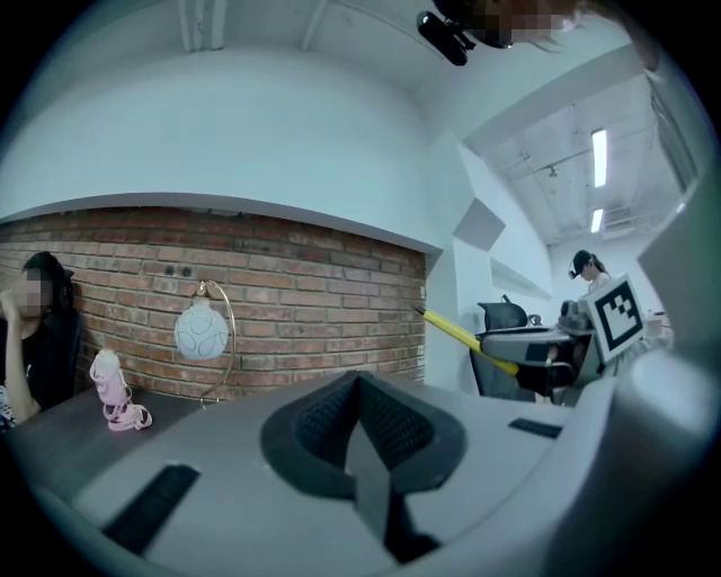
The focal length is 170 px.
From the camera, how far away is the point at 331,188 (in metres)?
0.557

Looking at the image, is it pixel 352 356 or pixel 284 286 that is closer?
pixel 284 286

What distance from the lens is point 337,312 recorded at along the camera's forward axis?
0.662 metres

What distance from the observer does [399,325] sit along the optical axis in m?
0.788

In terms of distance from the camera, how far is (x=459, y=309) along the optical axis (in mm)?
713

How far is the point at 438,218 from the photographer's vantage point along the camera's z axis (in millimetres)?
809

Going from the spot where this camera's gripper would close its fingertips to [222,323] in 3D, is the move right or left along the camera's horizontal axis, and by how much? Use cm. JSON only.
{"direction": "left", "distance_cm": 34.6}

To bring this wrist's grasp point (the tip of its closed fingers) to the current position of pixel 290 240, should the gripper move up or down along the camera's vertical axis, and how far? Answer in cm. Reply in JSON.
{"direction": "up", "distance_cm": 23.6}

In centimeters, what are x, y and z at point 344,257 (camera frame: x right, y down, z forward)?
(-6.6, -13.0, 70.3)

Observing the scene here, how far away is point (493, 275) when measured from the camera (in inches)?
52.70

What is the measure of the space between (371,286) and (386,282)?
0.089m

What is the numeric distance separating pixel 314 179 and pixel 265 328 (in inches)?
21.70

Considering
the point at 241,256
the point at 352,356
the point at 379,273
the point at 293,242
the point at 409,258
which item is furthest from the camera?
the point at 409,258

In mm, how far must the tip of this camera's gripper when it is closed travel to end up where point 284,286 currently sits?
555

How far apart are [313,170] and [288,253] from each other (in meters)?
0.318

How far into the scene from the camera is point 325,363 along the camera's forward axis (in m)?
0.614

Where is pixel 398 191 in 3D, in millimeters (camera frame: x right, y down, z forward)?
(176, -446, 707)

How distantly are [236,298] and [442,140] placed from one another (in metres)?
1.327

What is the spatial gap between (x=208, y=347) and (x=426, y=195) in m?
1.060

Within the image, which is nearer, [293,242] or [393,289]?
[293,242]

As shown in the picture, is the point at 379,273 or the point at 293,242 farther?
the point at 379,273

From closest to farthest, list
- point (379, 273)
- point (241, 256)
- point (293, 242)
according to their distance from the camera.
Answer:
1. point (241, 256)
2. point (293, 242)
3. point (379, 273)

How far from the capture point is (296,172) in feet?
1.656

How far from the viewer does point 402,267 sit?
0.837 meters

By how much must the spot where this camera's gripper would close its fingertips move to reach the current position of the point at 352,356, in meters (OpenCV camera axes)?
(-0.040, 0.226, 0.555)

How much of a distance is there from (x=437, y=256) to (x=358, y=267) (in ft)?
1.410

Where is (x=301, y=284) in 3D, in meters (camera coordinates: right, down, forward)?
(-0.217, -0.014, 0.613)
